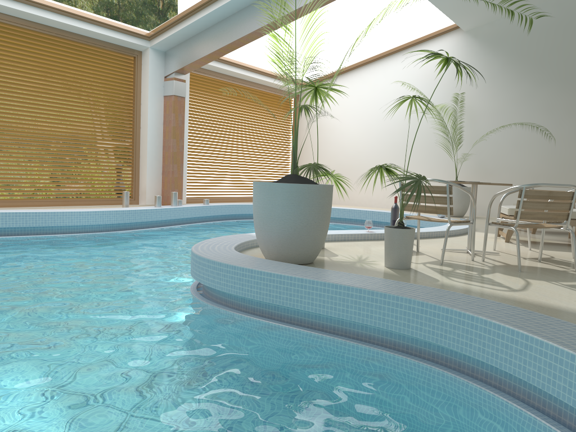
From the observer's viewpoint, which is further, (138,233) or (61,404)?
(138,233)

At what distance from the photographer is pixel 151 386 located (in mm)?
2217

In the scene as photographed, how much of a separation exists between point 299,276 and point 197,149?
8.84 m

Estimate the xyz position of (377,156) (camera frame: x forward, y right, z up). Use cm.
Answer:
(1269, 227, 151)

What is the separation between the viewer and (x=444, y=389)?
2319 mm

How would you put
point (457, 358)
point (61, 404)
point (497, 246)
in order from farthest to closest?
point (497, 246) > point (457, 358) > point (61, 404)

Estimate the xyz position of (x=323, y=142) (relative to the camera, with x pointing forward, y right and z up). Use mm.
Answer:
(13640, 961, 2007)

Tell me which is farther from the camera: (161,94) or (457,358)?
(161,94)

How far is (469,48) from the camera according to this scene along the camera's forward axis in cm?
1125

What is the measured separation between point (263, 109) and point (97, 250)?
816 cm

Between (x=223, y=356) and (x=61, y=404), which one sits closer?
(x=61, y=404)

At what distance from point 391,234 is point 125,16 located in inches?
731

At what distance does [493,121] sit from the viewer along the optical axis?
1100 cm

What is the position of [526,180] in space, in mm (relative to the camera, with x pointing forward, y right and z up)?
(10652, 5087, 751)

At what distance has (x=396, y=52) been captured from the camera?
1227 centimetres

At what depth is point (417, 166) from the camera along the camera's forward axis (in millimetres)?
12073

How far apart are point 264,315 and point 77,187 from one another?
6944 millimetres

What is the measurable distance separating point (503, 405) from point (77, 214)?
635 cm

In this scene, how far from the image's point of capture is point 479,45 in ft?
36.5

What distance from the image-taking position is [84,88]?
29.8ft

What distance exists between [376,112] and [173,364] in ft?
36.3

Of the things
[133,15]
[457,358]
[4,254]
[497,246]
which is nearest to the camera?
[457,358]

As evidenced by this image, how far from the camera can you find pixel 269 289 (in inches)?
127
